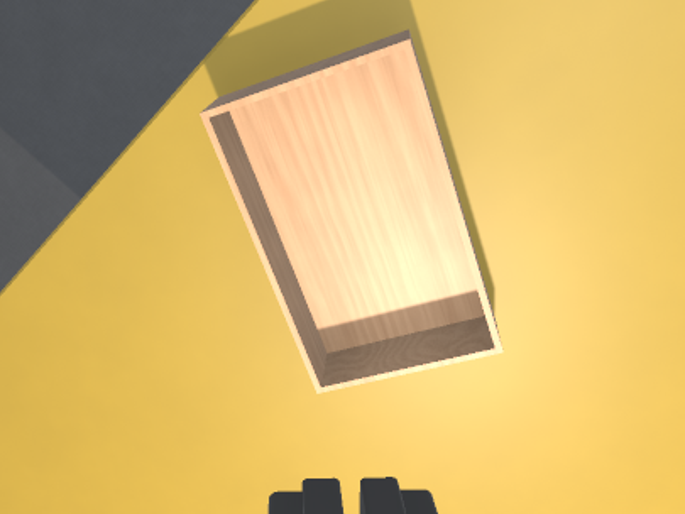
Q: Depth reading at the tray seen at (357, 215)? Use a full sentence.
A: The depth of the tray seen at (357, 215) is 40 cm.
Q: From where this photo was taken, how far away is pixel (641, 347)? Use a full sentence.
A: Pixel (641, 347) lies at roughly 42 cm from the camera.
Q: Looking at this photo, what's the depth of pixel (580, 224)? Use a full sentence.
A: The estimated depth of pixel (580, 224) from the camera is 39 cm.
Q: Pixel (66, 83) or pixel (273, 38): which one is farther away from the camera? Use a full sentence.
A: Comparing pixel (273, 38) and pixel (66, 83), the more distant object is pixel (66, 83).
Q: Tell me which of pixel (506, 511) and pixel (499, 166) sits nearer to the lens. Use a full sentence.
A: In the depth comparison of pixel (506, 511) and pixel (499, 166), the closer one is pixel (499, 166).
Q: depth of pixel (257, 212)
Use a full sentence.
A: Pixel (257, 212) is at a depth of 38 cm.
Q: Say how far pixel (641, 347) is from the tray seen at (357, 215). Use a full sentence.
A: The actual distance between pixel (641, 347) and the tray seen at (357, 215) is close to 19 cm.
